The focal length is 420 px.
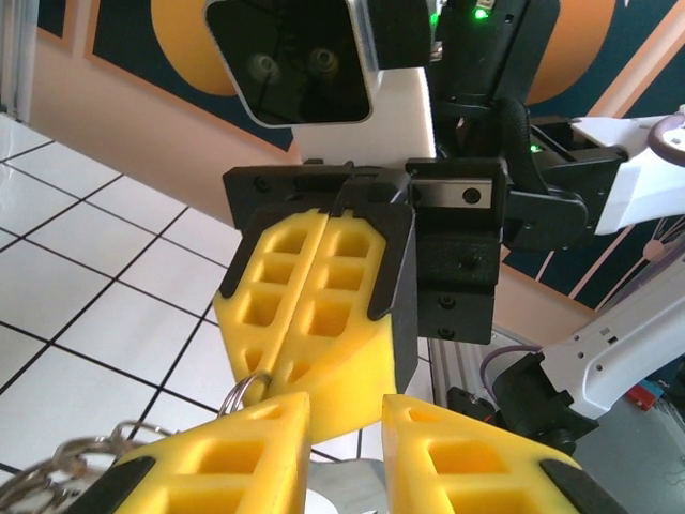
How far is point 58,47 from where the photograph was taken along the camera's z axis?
60.1 centimetres

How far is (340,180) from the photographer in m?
0.147

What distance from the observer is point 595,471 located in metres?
0.571

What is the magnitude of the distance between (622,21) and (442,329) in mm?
577

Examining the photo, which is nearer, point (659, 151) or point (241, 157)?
point (659, 151)

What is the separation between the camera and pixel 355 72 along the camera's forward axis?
118mm

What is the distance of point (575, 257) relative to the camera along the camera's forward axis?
69.3 centimetres

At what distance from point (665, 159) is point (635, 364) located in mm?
210

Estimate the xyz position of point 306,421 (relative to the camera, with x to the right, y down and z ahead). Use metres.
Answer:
(-0.007, 0.032, 0.083)

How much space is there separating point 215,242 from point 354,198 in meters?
0.479

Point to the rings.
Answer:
(55,471)

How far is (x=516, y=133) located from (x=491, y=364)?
0.538 meters

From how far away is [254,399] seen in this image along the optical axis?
97mm

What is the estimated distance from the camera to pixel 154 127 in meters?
0.645

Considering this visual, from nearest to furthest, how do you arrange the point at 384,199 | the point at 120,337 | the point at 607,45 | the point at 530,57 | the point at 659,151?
1. the point at 384,199
2. the point at 530,57
3. the point at 659,151
4. the point at 120,337
5. the point at 607,45

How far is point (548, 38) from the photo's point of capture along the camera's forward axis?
187 millimetres

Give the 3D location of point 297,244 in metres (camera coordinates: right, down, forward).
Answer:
(-0.013, -0.004, 0.129)

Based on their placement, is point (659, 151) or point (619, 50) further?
point (619, 50)
